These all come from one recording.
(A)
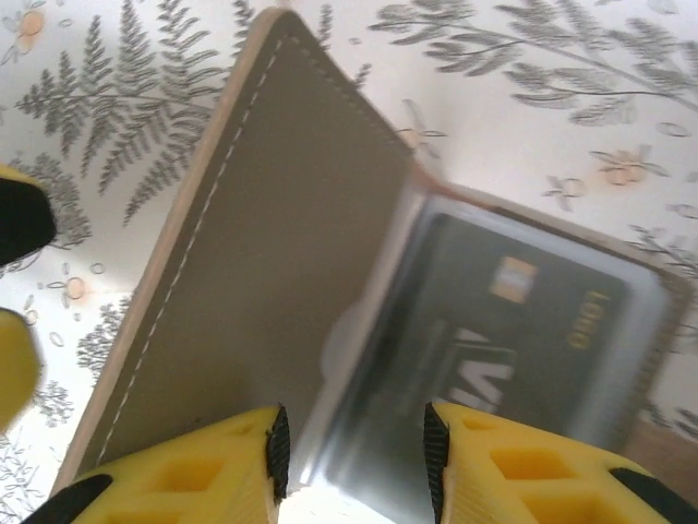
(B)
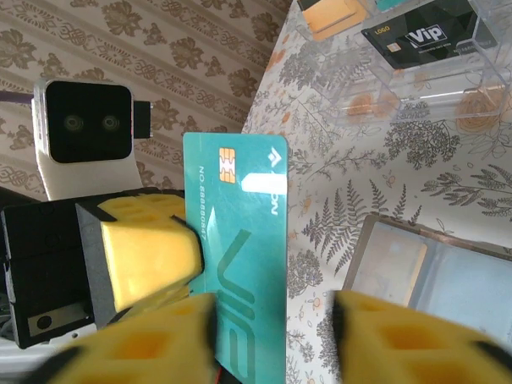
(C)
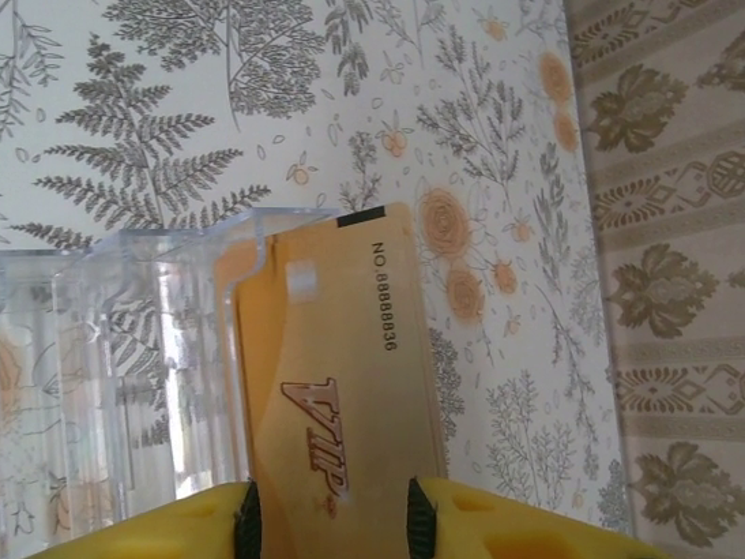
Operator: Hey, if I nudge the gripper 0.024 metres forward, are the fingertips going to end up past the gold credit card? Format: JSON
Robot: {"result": false}
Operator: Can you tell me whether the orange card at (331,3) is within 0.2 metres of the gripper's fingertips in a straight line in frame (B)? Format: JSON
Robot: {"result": false}
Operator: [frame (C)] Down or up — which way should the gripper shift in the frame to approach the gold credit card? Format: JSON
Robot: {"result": "up"}
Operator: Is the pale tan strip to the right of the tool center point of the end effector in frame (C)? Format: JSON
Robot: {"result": true}
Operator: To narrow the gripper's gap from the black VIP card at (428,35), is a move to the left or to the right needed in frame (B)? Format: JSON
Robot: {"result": "right"}
